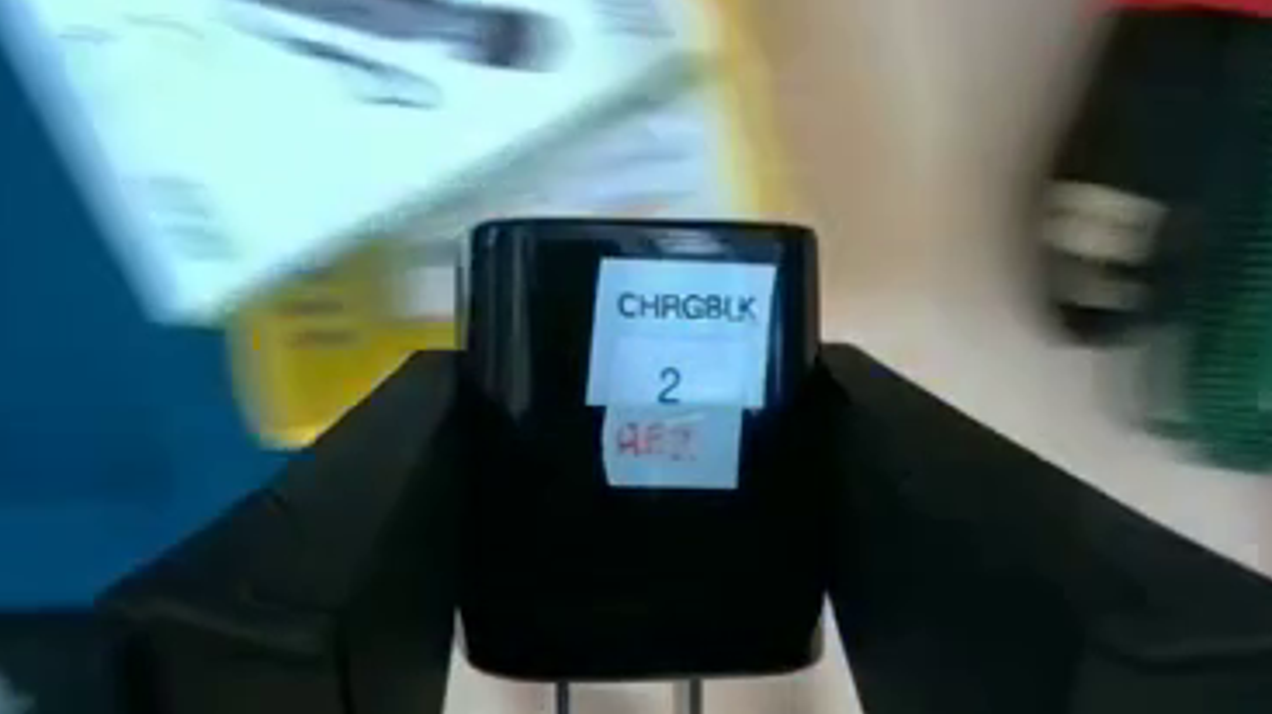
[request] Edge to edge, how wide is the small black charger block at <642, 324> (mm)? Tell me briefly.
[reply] The width across the small black charger block at <642, 324> works out to 29 millimeters.
